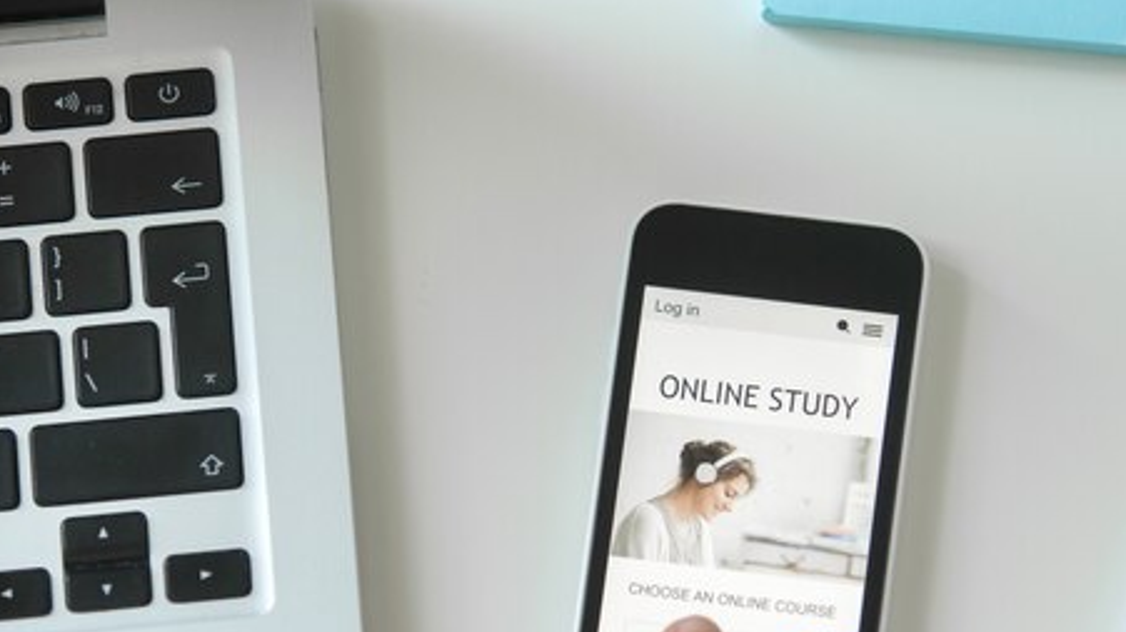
From the lens, the keyboard key at pixel (136,458) is about 16 in away.
The black smartphone at pixel (755,505) appears at a camera distance of 16 in.
